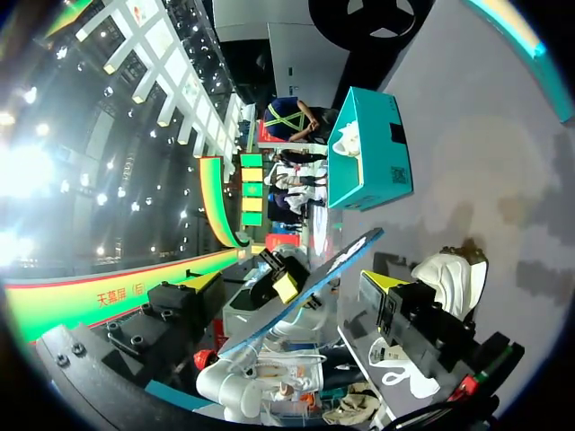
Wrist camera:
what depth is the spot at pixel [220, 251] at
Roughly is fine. roughly 756 centimetres
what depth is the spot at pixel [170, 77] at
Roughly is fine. roughly 396 centimetres
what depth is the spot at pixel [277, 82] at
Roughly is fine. roughly 199 centimetres
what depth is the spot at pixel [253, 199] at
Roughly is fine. roughly 721 centimetres
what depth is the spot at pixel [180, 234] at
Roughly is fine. roughly 619 centimetres
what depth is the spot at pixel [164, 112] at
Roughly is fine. roughly 448 centimetres
